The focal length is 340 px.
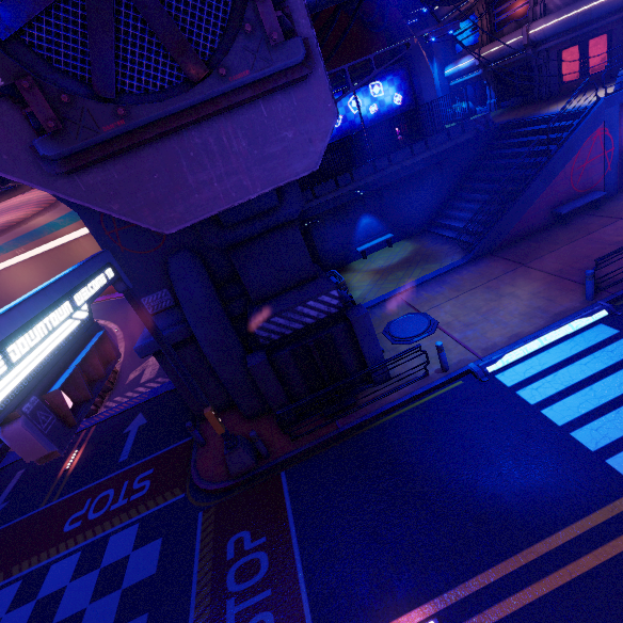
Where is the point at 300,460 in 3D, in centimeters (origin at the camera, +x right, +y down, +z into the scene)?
(-32, 444, 1024)

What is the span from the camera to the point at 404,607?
6.36 m

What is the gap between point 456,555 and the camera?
6.74 m

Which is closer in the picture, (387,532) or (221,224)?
(387,532)

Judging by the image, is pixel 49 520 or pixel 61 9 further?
pixel 49 520

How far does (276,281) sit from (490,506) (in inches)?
303

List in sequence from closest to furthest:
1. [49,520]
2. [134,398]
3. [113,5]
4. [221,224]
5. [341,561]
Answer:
[113,5]
[341,561]
[221,224]
[49,520]
[134,398]

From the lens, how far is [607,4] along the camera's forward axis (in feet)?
62.0

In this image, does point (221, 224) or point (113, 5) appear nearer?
point (113, 5)

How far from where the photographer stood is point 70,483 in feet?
44.3

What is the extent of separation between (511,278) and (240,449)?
40.2ft

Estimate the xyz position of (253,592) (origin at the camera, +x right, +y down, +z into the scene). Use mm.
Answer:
(-1273, 6192, 7601)

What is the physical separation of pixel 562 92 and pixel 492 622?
30.2m

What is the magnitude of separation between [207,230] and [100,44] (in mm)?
4730

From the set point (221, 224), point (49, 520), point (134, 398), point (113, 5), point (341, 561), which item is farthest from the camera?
point (134, 398)

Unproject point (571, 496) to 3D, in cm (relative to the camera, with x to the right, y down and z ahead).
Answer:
(528, 375, 682)

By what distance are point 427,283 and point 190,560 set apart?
45.0ft

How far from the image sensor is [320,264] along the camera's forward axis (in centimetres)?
1504

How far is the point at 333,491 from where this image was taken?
8957 mm

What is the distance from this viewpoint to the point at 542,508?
22.5 feet

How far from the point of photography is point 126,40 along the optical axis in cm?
493

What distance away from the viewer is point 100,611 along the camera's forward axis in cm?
858

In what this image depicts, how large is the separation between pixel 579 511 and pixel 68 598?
1248cm
